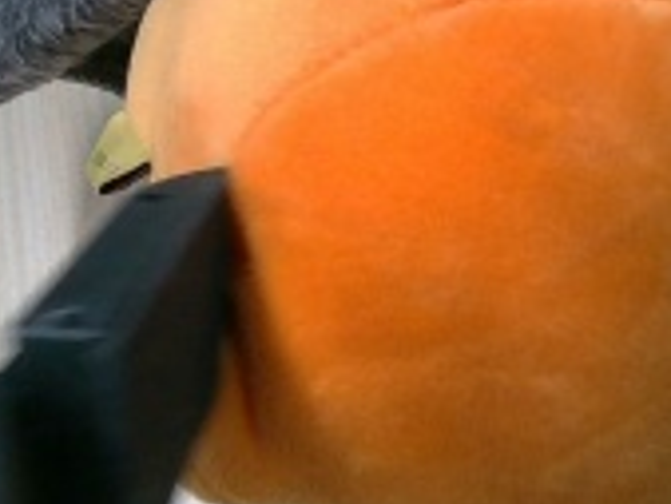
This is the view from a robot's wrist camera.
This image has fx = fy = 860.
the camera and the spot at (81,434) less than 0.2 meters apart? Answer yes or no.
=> Yes.
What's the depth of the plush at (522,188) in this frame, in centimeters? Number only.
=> 8.0
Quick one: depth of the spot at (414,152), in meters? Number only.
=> 0.081
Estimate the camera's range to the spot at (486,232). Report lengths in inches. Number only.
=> 3.2
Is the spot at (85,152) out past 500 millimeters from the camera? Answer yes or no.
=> No.
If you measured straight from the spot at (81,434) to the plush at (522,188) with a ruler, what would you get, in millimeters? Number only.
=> 43
